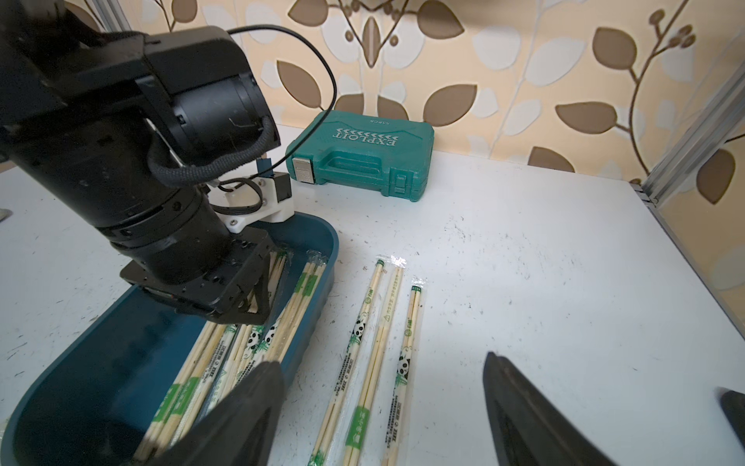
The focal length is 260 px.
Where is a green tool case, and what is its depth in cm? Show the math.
Position in the image: (371, 152)
Edge pixels: (305, 142), (429, 163)
Apparent size = √((429 − 305)² + (163 − 142)²) = 126 px
Physical size ≈ 22.4 cm
Distance = focal length × physical size / apparent size = 260 × 22.4 / 126 = 46.2 cm
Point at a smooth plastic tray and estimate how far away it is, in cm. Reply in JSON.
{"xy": [84, 413], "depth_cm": 20.9}
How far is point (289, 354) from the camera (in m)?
0.213
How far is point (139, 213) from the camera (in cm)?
15.4
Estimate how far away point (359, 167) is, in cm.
46.0
